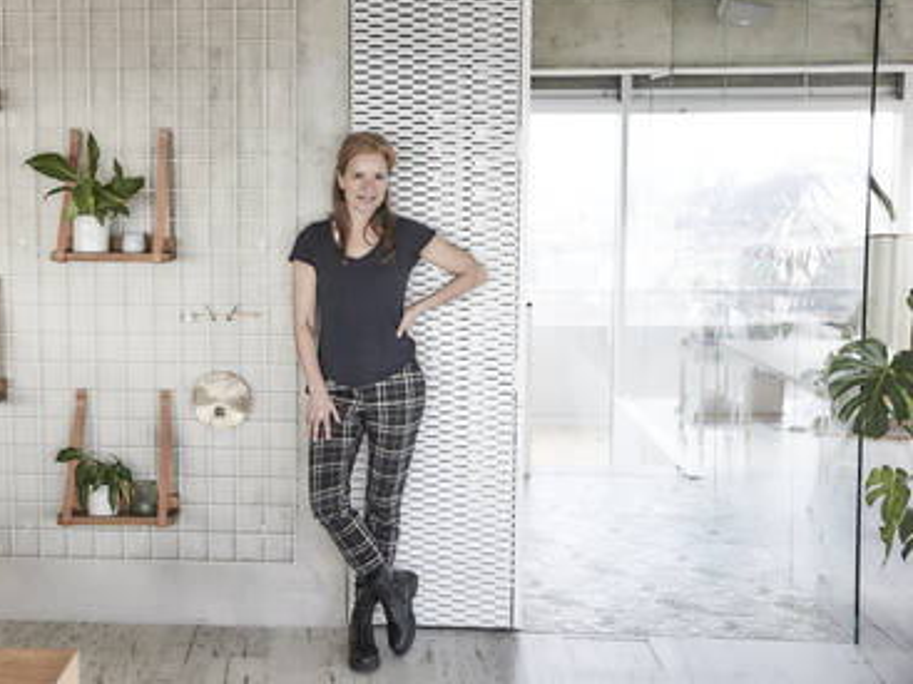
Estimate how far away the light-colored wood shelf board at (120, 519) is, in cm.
339.8
